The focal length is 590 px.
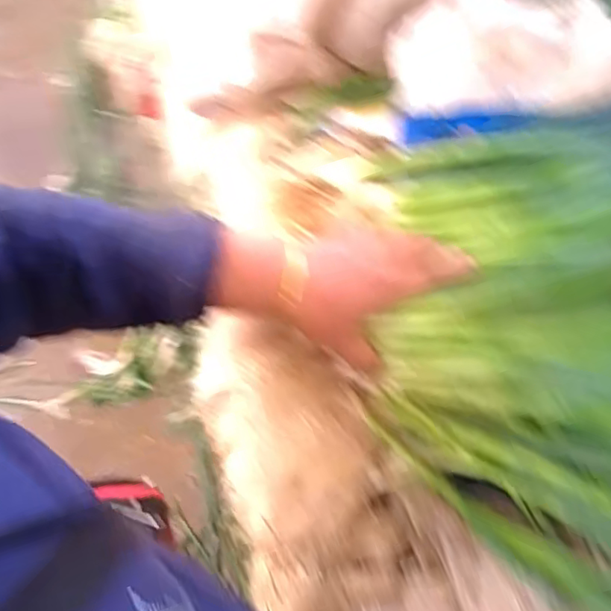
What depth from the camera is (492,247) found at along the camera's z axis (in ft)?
1.664

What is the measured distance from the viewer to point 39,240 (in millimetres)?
374

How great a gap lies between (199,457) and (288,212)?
1043mm

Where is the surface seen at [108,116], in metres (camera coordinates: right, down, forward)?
(-0.637, -0.609, 1.969)

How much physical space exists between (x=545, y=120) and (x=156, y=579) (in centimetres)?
51.6

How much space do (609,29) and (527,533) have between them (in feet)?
1.584

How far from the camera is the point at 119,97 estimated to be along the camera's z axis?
6.359ft

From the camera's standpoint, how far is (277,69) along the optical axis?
25.66 inches

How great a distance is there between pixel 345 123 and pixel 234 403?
30.11 inches

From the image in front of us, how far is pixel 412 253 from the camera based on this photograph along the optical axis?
47.7 cm

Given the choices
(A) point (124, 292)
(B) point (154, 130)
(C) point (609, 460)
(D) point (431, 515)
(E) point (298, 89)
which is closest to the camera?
(A) point (124, 292)

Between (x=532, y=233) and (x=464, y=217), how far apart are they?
6.0 cm

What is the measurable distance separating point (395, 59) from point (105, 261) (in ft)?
1.206

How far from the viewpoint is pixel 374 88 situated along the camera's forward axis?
675 millimetres

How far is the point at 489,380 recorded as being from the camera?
47.6 centimetres

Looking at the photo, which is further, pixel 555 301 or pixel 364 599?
pixel 364 599

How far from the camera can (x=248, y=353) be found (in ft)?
1.681

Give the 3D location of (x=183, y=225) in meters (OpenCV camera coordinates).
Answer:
(-0.084, -0.054, 0.412)

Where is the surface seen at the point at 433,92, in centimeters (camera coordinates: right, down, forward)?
(12.3, -20.5, 57.5)

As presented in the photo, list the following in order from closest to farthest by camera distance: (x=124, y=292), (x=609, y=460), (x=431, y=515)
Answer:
(x=124, y=292), (x=609, y=460), (x=431, y=515)

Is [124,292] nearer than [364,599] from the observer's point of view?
Yes

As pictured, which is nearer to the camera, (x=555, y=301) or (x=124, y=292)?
(x=124, y=292)

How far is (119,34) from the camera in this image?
1.933 m
